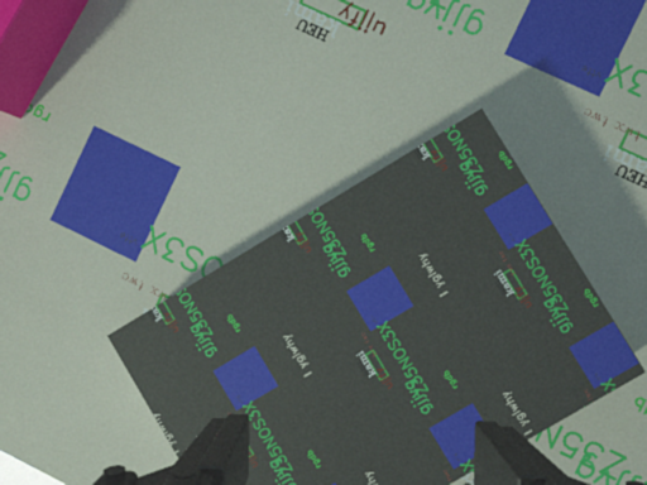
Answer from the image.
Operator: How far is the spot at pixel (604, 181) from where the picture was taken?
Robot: Approximately 11.6 inches
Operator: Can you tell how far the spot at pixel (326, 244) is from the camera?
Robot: Approximately 10.9 inches
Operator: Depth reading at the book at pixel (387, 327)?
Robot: Approximately 10.8 inches
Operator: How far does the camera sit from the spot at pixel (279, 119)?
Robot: Approximately 12.0 inches
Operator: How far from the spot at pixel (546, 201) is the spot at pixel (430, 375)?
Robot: Approximately 4.9 inches
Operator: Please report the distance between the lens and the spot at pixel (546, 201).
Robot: Approximately 11.6 inches
